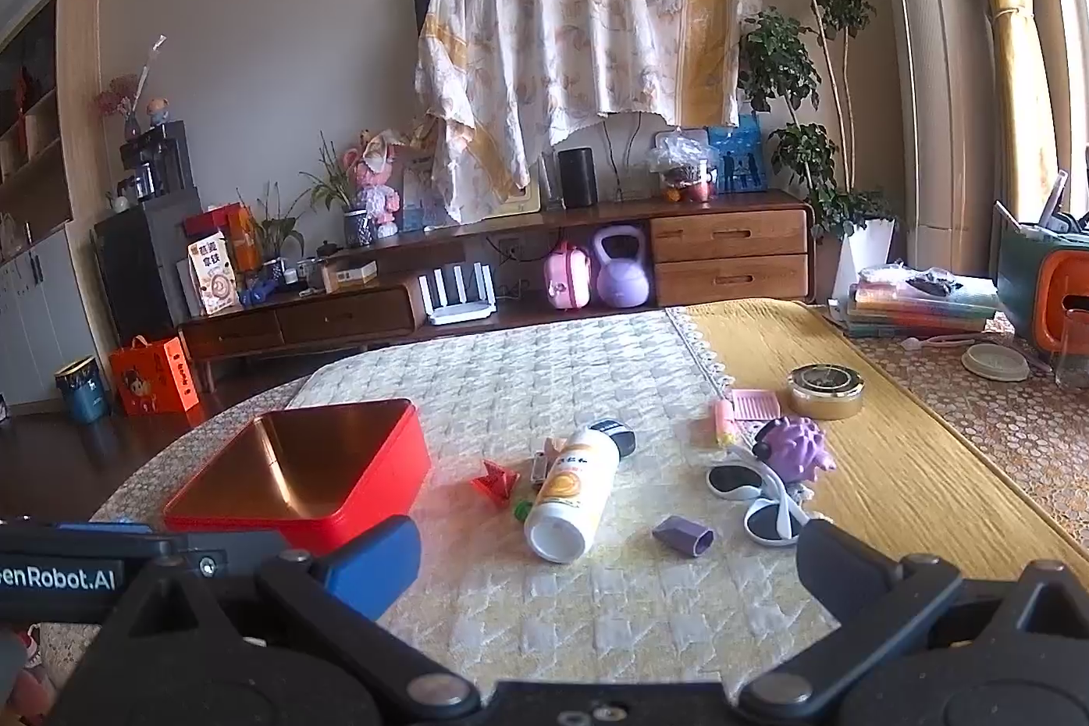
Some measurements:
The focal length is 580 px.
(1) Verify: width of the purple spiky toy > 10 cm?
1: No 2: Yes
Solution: 1
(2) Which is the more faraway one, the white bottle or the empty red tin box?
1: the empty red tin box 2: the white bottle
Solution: 1
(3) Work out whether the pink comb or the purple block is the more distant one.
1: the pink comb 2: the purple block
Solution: 1
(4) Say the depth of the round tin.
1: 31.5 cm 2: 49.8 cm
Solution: 2
